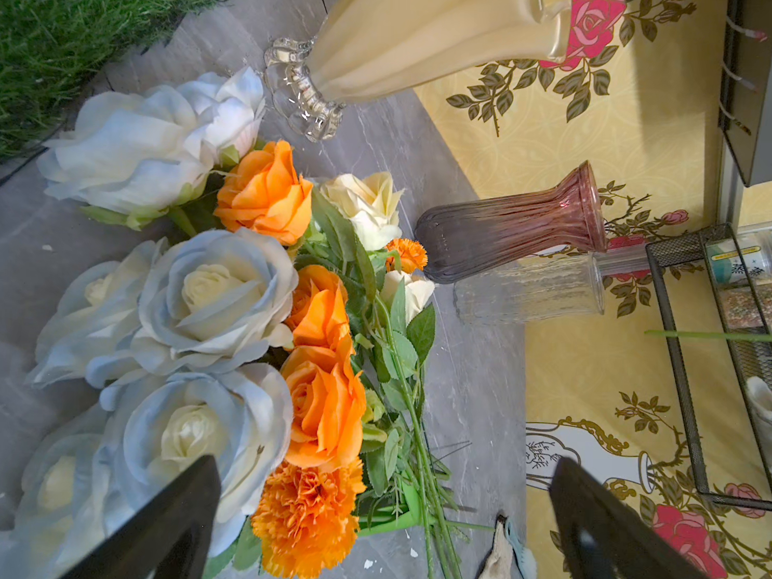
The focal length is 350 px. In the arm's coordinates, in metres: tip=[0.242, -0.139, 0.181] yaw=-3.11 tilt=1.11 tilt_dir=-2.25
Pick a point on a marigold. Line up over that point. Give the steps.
Marigold: at (306, 527)
Where the gripper would land: (218, 445)
Gap right in the image ≈ 0.075 m
Gap up in the image ≈ -0.053 m
Image right, in the arm's axes = (cos(yaw), sin(yaw)) = (cos(-3.11), sin(-3.11)) = (-1.000, -0.032)
Image up, in the arm's axes = (-sin(yaw), cos(yaw)) = (0.032, -1.000)
Move = gap right × image right + gap up × image up = 0.075 × (-1.000, -0.032) + (-0.053) × (0.032, -1.000) = (-0.077, 0.051) m
Goal = tip + move = (0.242, -0.139) + (-0.077, 0.051) = (0.165, -0.088) m
Length of the move = √((-0.077)² + 0.051²) = 0.092 m
Already lined up (within 0.02 m)? 0.092 ≥ 0.02, so no
